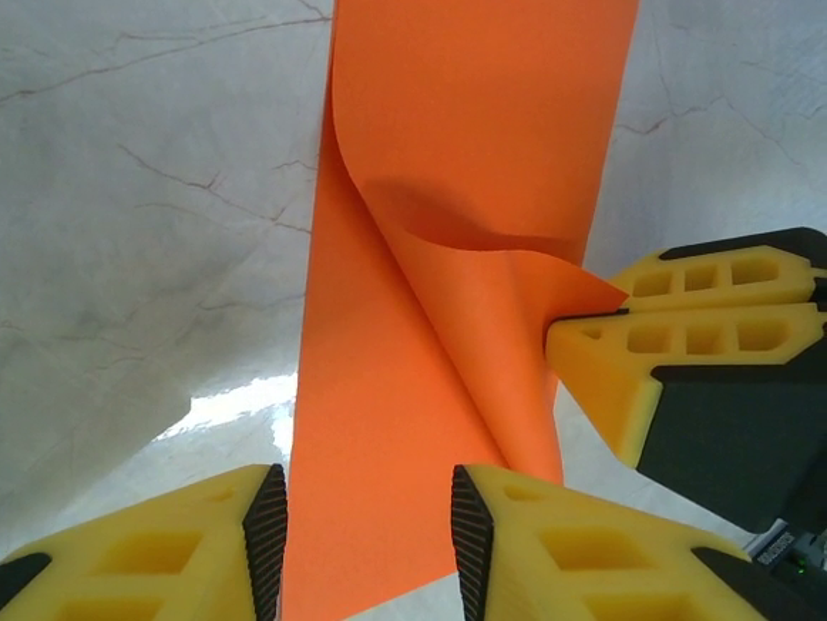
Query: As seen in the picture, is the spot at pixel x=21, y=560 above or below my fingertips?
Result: In the picture, the spot at pixel x=21, y=560 is below the fingertips.
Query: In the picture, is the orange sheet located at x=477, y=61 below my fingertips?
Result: No.
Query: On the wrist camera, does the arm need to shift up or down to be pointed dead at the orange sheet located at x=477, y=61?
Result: In the wrist camera image, pointing straight at the orange sheet requires the gripper to move up.
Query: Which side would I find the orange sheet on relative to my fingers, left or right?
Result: The orange sheet lies to the gripper's right.
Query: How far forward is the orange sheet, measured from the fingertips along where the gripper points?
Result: The orange sheet lies ahead of the gripper tips, along the gripper axis, by 7.1 cm.
